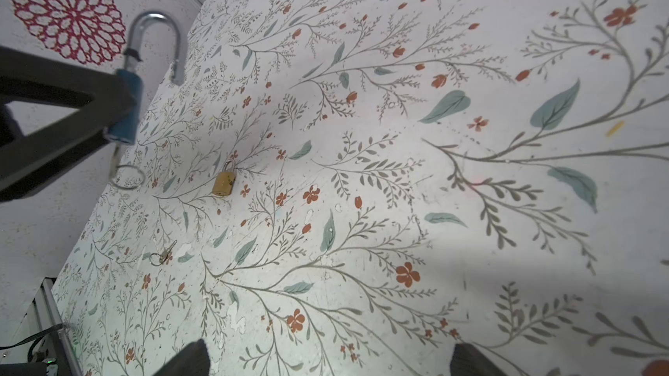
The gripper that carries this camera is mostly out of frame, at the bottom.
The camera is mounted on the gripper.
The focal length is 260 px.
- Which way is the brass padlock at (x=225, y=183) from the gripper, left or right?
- Left
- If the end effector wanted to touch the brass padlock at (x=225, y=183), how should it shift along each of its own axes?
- Left 4.5 inches, then down 0.8 inches, then forward 8.4 inches
